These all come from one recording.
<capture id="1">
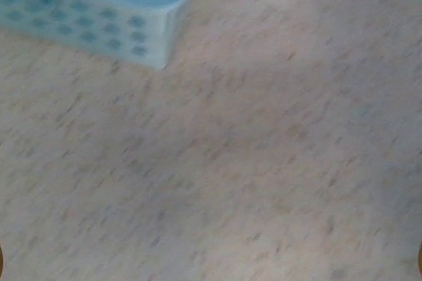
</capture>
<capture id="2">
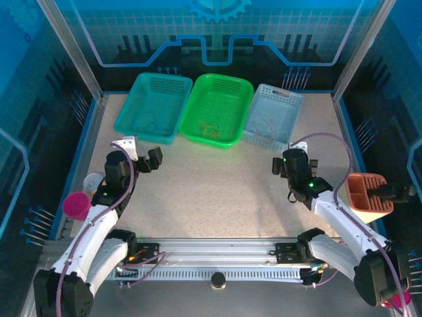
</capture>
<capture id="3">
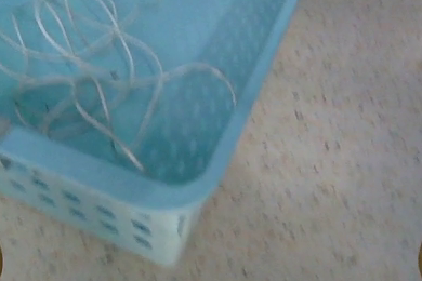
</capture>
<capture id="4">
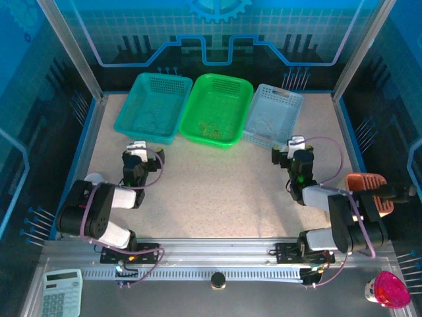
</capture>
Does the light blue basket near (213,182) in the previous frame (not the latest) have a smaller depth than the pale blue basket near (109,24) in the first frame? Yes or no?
Yes
